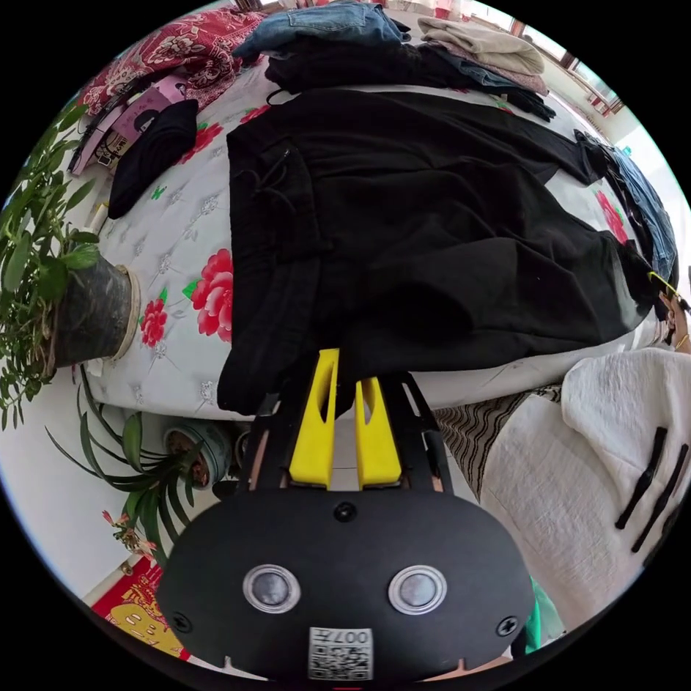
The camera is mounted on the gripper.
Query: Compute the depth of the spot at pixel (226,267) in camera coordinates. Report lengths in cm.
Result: 21.0 centimeters
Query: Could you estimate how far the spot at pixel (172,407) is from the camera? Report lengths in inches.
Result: 8.6 inches
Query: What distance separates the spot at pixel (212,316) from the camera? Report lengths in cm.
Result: 20.8 centimeters
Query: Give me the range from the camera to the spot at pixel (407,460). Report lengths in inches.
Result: 2.5 inches
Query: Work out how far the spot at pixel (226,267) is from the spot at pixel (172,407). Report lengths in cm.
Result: 20.1 centimeters
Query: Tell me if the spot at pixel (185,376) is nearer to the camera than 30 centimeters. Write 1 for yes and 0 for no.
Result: 1
